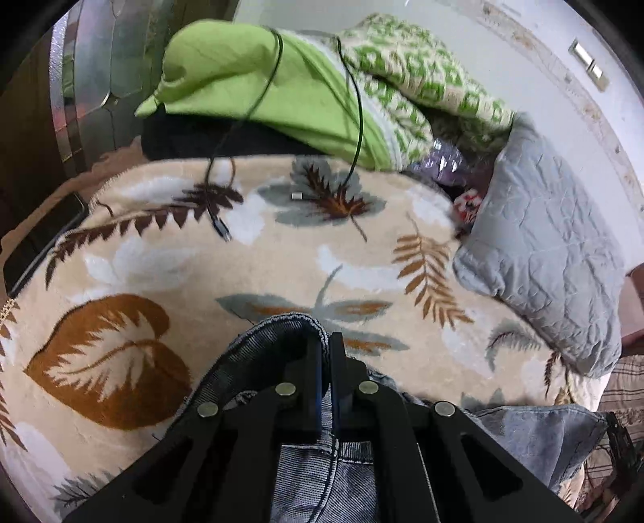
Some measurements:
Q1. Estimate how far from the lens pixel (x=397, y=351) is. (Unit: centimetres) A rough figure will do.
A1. 23

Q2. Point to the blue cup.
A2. No blue cup in this image

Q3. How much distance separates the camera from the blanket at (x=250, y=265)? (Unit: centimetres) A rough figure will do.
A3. 23

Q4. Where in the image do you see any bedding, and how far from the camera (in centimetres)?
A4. (x=418, y=81), 26 centimeters

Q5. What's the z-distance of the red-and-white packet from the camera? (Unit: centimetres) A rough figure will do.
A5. 43

